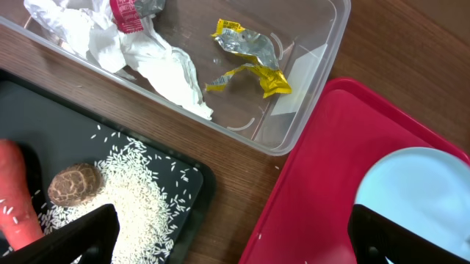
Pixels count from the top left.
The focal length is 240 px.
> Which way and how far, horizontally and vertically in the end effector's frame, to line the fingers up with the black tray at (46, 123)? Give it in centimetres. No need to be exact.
left by 21 centimetres; down by 3 centimetres
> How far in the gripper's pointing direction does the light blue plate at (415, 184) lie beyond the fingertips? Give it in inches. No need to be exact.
8 inches
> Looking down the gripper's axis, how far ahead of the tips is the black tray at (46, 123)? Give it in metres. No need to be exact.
0.16 metres
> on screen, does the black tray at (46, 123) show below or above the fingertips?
above
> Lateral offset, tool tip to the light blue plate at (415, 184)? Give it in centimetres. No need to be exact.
right by 27 centimetres
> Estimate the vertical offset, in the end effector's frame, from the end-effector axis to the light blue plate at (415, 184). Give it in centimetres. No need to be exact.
down by 15 centimetres
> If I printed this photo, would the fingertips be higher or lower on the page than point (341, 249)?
higher
